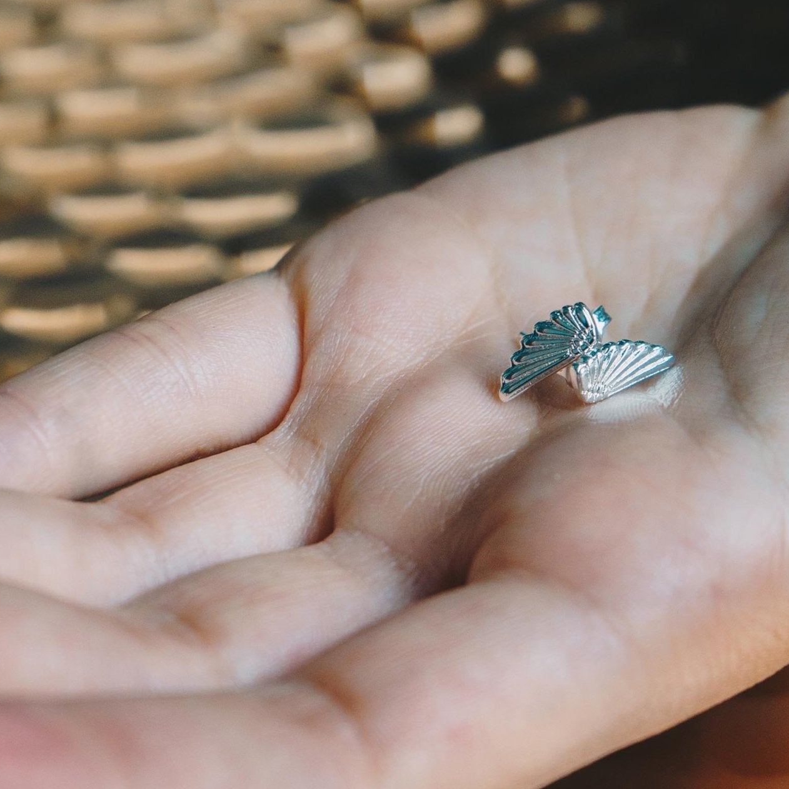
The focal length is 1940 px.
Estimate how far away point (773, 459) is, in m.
0.155
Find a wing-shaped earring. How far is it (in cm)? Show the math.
Pixel: (552, 347)
Opposite edges: (497, 391), (601, 307)
Size in the image = √((601 − 497)² + (391 − 307)²) = 134 px
True size ≈ 1.2 cm
Depth = focal length × true size / size in the image = 1940 × 1.2 / 134 = 17.4 cm
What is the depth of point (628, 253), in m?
0.193
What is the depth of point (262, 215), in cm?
23.0
